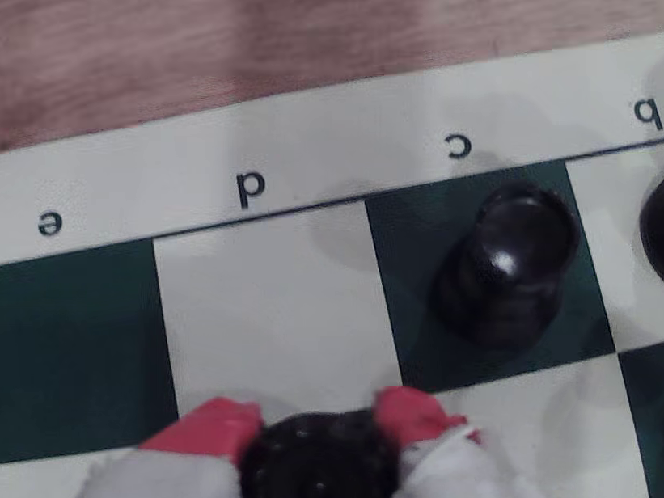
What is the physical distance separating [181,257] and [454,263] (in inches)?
1.87

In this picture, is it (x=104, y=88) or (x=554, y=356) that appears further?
(x=104, y=88)

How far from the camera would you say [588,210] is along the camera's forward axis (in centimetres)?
17.1

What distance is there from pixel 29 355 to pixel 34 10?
0.235ft

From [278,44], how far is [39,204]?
54 mm

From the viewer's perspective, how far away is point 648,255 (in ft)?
0.549

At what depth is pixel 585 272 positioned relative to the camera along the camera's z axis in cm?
16.7

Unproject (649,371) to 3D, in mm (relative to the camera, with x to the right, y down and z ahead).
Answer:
(54, 21, 161)

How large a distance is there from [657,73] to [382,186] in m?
0.058

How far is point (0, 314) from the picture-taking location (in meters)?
0.170

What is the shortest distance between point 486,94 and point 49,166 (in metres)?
0.081

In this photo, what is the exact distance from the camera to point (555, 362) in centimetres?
16.3

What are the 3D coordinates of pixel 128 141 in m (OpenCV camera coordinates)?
(-0.037, -0.020, 0.179)

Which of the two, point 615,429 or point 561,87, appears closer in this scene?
point 615,429

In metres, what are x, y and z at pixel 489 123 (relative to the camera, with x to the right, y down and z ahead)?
(0.028, -0.022, 0.177)

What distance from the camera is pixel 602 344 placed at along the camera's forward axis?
0.536 ft

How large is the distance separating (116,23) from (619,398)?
118mm

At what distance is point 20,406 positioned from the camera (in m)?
0.164

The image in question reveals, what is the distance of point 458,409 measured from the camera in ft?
0.528

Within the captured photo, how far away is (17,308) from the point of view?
6.70 inches

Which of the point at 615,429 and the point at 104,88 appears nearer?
the point at 615,429
